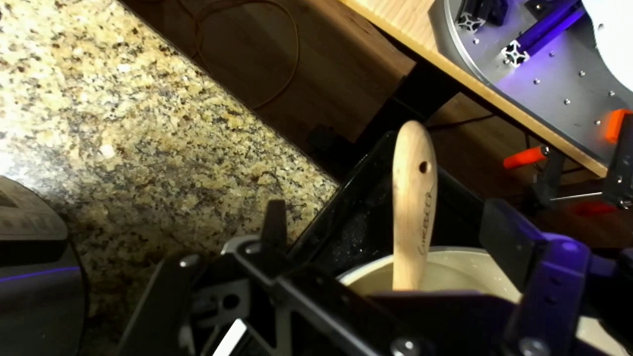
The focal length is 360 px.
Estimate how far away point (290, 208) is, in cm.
38.9
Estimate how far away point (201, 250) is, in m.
0.372
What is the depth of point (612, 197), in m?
0.366
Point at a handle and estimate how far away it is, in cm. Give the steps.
Pixel: (414, 172)
Edge pixels: (393, 205), (435, 205)
Apparent span = 435 − 393 = 42 px
Actual span ≈ 2.2 cm
Distance from the camera = focal length × actual span ÷ apparent span = 360 × 2.2 ÷ 42 = 18.9 cm
